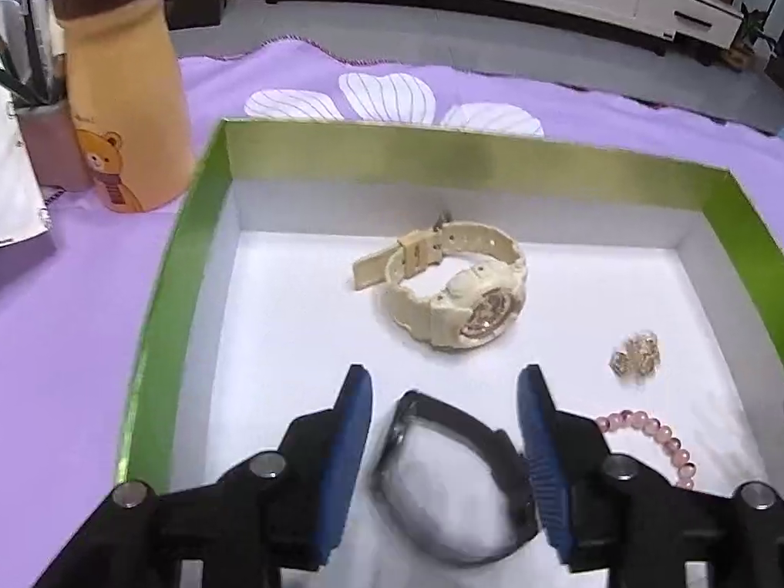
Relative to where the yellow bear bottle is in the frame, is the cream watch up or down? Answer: down
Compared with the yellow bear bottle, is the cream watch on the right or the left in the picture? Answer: right
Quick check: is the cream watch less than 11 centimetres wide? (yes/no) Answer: yes
